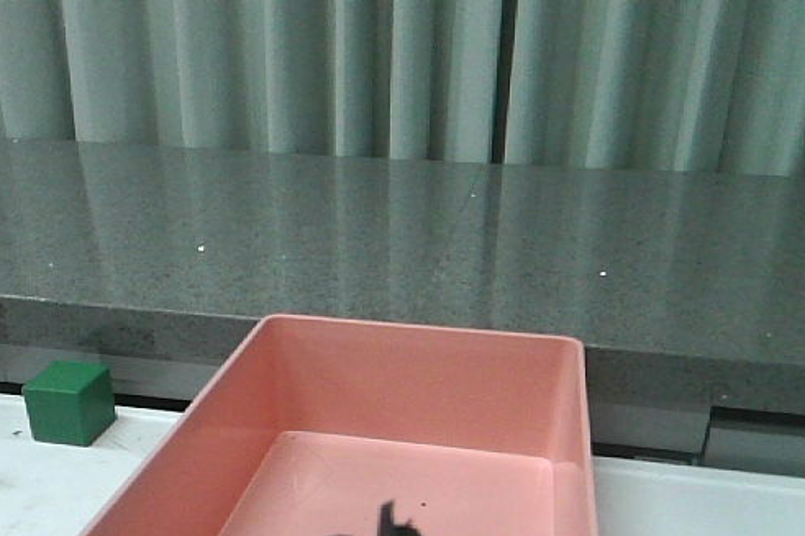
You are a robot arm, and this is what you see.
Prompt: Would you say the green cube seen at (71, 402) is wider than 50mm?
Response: yes

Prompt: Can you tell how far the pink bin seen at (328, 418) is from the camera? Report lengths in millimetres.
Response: approximately 639mm

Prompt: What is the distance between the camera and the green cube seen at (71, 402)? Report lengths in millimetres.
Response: approximately 624mm

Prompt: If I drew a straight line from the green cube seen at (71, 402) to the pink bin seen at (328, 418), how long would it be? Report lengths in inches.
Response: approximately 7.8in

